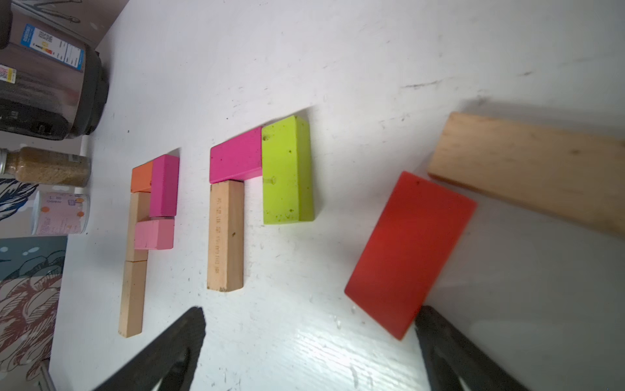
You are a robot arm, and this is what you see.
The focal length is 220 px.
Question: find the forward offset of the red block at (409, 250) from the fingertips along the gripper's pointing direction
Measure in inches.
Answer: 0.4 inches

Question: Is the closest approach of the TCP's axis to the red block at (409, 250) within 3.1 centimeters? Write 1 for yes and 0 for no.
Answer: 0

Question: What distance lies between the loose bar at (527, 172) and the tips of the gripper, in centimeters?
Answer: 9.5 centimeters

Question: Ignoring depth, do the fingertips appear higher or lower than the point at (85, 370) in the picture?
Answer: higher

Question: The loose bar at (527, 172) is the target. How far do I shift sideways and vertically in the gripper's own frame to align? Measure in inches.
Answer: 2.9 inches to the right; 2.4 inches up

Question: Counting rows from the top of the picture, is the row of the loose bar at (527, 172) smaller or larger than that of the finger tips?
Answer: smaller

